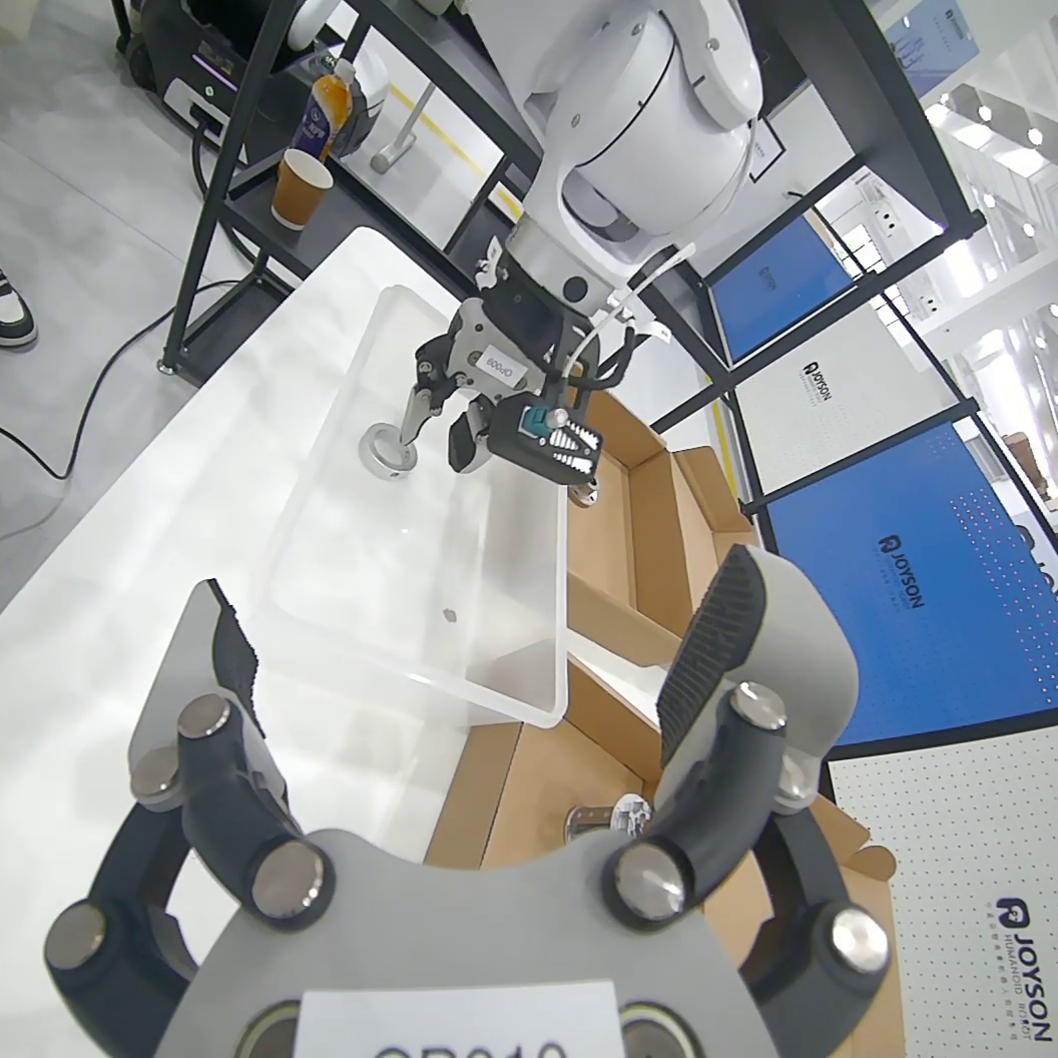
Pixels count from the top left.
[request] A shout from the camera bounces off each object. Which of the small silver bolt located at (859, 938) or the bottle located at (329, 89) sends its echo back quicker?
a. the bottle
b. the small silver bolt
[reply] b
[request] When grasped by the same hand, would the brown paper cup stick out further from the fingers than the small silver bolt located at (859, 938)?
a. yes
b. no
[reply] a
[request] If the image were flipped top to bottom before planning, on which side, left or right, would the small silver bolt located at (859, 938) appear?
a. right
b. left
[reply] a
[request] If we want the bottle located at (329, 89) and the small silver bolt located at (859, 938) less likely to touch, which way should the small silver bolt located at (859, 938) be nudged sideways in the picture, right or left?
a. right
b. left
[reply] a
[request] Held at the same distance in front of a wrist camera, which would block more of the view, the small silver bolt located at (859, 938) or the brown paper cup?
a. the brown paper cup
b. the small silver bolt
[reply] a
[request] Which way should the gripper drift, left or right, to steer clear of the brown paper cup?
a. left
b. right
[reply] b
